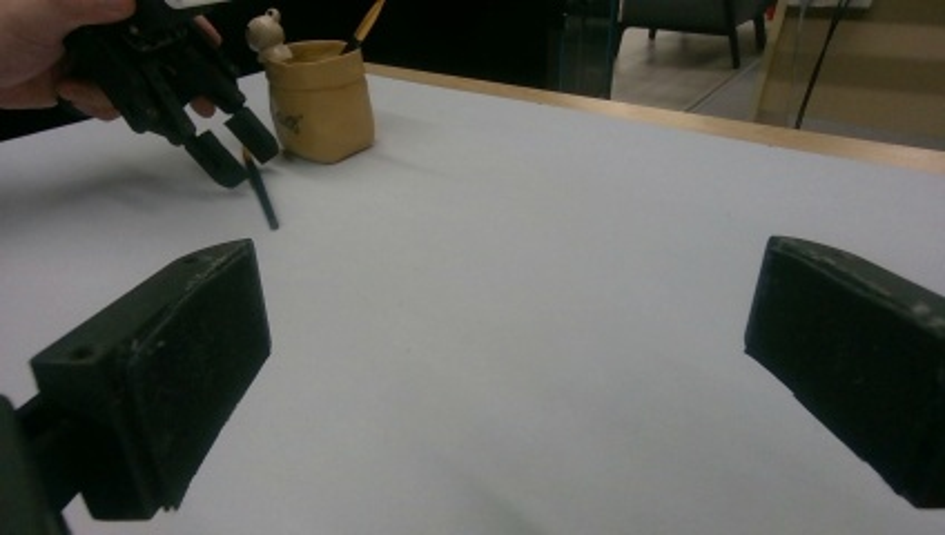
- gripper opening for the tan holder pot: 3.0 in.
